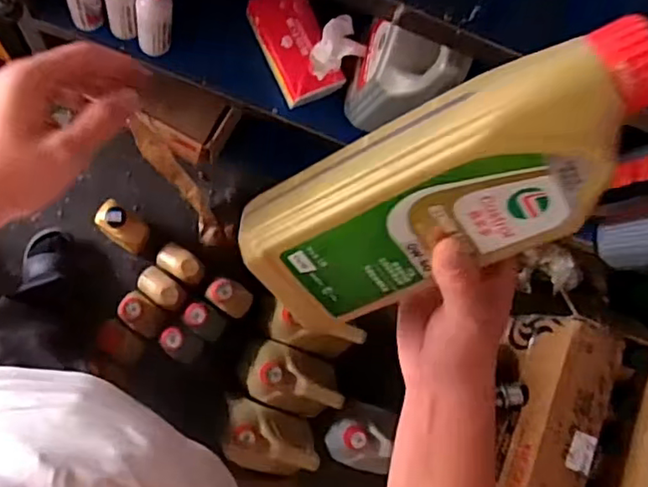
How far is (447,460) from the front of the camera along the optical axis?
15.73 inches

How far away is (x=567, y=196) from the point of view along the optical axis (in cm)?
33.3

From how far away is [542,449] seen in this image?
132.6 cm

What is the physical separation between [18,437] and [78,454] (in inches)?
1.84

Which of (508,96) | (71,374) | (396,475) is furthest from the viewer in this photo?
(71,374)

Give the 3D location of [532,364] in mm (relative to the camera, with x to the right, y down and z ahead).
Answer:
(454, 267, 1423)

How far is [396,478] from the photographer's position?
1.382ft

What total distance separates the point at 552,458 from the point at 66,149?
1269mm

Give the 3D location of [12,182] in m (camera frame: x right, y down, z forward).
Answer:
(-0.176, -0.034, 0.318)

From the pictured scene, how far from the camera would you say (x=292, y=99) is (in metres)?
0.96

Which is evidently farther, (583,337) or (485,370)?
(583,337)

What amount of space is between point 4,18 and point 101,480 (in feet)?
2.40

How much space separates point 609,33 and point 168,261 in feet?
3.33

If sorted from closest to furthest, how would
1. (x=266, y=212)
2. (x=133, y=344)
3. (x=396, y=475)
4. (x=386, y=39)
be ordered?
(x=266, y=212) → (x=396, y=475) → (x=386, y=39) → (x=133, y=344)

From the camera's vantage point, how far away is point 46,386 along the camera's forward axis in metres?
0.49

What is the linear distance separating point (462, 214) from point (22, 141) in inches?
9.79

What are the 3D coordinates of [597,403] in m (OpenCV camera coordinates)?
(0.558, 0.330, 1.354)

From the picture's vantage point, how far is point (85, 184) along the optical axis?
1344 millimetres

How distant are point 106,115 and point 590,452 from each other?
1.30 meters

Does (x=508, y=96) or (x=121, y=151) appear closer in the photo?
(x=508, y=96)

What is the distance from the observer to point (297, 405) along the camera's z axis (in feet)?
4.30

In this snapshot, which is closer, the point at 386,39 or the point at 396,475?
the point at 396,475

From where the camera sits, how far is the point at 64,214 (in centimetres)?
131.8
